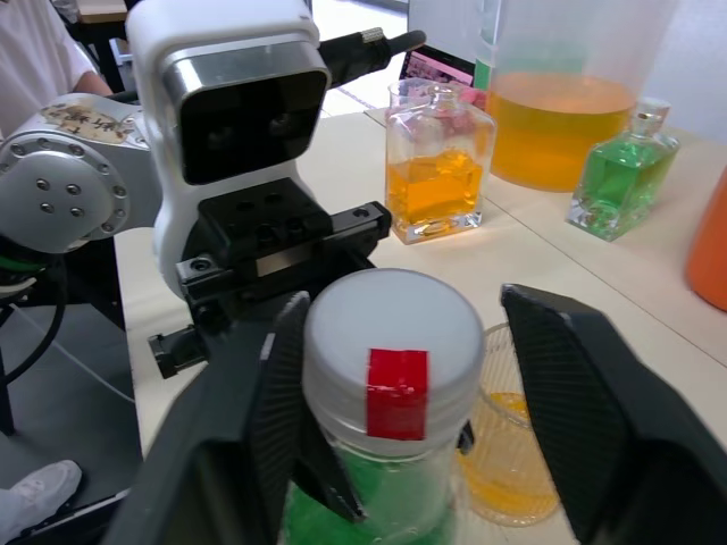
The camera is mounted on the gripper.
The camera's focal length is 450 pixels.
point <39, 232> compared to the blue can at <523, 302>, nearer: No blue can in view
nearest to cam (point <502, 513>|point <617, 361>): point <617, 361>
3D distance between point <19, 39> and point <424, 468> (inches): 41.0
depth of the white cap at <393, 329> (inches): 3.5
